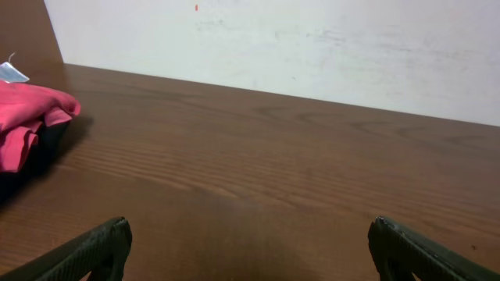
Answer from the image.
Depth reading at the coral cloth near 33,104?
A: 15 cm
B: 31 cm
Answer: B
What's the horizontal offset of the coral cloth near 33,104 from the tool tip in this view?
A: left: 27 cm
B: right: 27 cm
Answer: A
